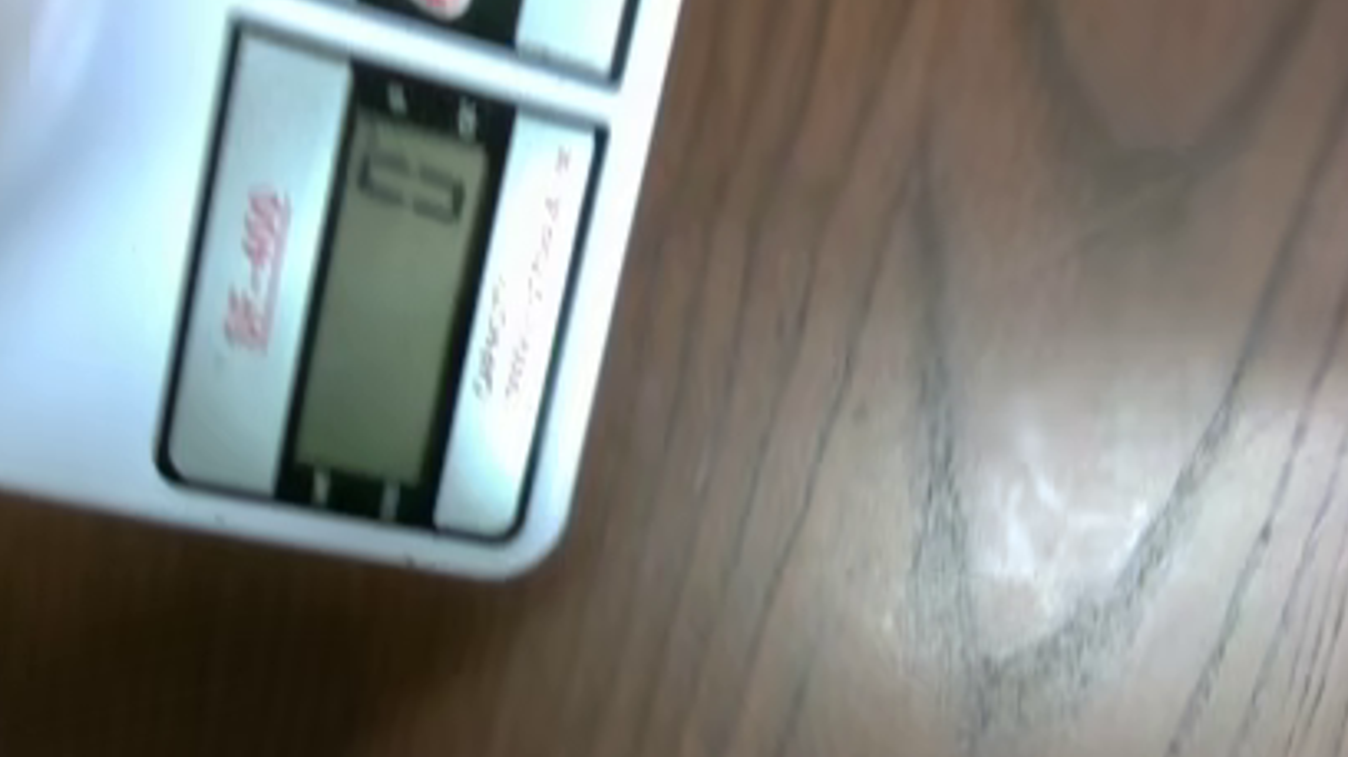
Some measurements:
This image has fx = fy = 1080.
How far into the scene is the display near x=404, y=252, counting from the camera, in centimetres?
16.2
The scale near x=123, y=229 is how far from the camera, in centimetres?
15.2
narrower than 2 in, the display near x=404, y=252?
Yep
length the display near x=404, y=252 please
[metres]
0.053
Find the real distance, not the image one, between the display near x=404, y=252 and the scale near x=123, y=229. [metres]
0.039
